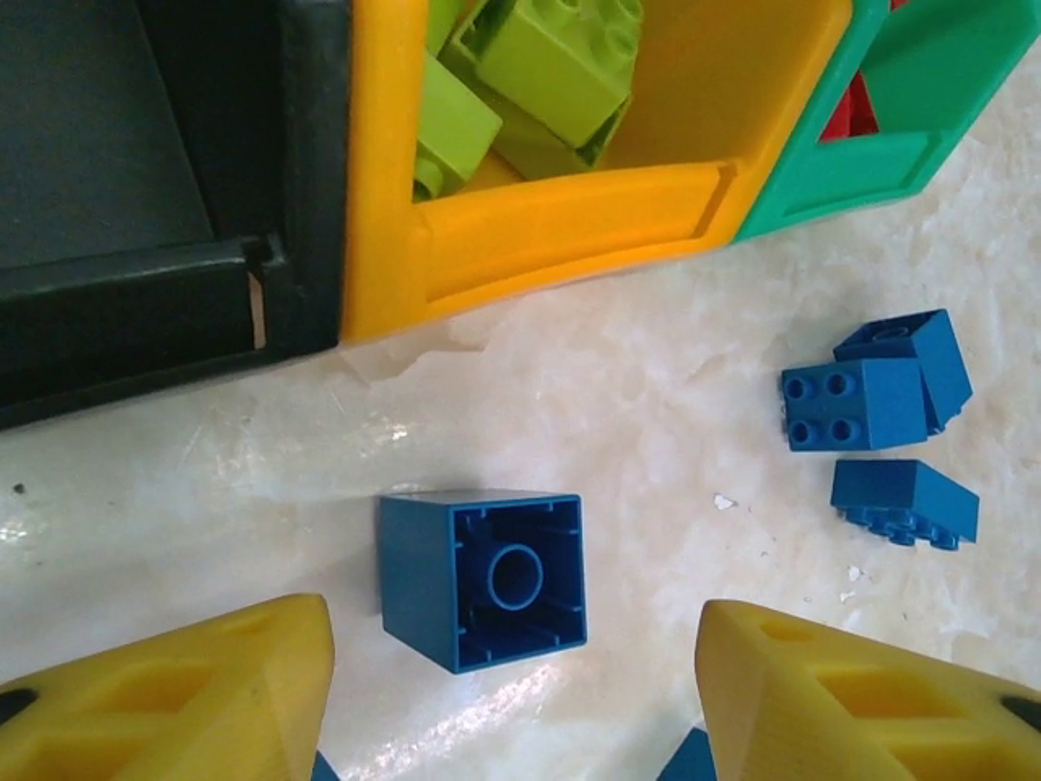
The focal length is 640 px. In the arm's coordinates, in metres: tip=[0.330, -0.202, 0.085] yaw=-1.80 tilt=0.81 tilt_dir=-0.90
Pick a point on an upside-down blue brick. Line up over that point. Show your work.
Upside-down blue brick: pixel (483, 578)
Where the gripper would land: (411, 596)
Error right in the picture ≈ 0.013 m
Error up in the picture ≈ 0.003 m
Picture right, in the arm's axes = (cos(yaw), sin(yaw)) = (cos(-1.80), sin(-1.80)) = (-0.227, -0.974)
Picture up, in the arm's axes = (-sin(yaw), cos(yaw)) = (0.974, -0.227)
Move = error right * picture right + error up * picture up = 0.013 * (-0.227, -0.974) + 0.003 * (0.974, -0.227) = (0.000, -0.013) m
New position = tip + move = (0.330, -0.202) + (0.000, -0.013) = (0.330, -0.215) m
Distance to move = sqrt(0.000^2 + (-0.013)^2) = 0.013 m
Lined up before moving (within 0.02 m)? 0.013 < 0.02, so yes
